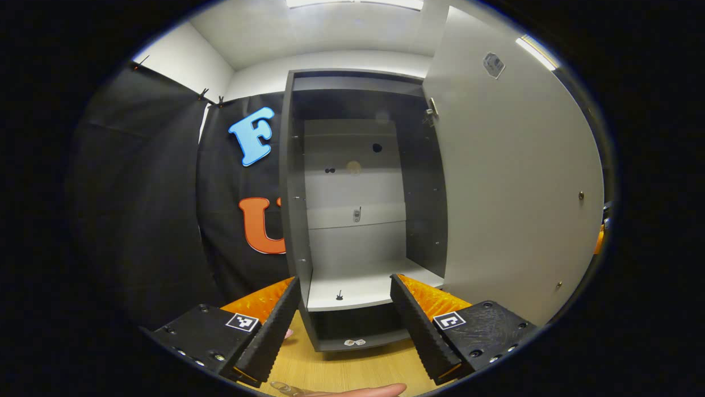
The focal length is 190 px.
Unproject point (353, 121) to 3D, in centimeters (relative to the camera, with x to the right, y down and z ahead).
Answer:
(0.4, -32.4, 62.2)

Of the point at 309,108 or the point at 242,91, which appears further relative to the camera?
the point at 242,91

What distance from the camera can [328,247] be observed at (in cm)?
58.3

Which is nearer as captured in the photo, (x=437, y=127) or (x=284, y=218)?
(x=284, y=218)

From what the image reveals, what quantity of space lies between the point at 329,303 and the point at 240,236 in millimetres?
604

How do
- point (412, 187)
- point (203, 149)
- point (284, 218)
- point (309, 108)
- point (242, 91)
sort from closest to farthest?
point (284, 218) < point (309, 108) < point (412, 187) < point (203, 149) < point (242, 91)

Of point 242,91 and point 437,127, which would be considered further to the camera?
point 242,91

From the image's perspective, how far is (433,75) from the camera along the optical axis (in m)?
0.311

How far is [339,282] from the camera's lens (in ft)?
1.445

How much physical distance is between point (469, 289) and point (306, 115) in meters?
0.695

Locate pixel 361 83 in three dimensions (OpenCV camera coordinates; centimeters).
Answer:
(2.2, -30.8, 34.8)

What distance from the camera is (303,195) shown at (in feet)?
1.687

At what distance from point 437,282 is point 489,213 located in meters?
0.229

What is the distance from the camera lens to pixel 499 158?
21.0cm

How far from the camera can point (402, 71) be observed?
1030 mm

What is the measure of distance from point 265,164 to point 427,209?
27.60 inches

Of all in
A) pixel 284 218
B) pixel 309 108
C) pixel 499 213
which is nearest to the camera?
pixel 499 213

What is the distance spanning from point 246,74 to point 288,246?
1566 millimetres

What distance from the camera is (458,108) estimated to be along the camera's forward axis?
27.4 cm

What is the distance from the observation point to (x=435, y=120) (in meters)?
0.371

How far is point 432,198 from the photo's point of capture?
442mm

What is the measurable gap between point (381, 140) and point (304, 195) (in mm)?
355

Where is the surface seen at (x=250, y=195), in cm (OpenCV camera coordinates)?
(-46.1, -1.6, 73.0)
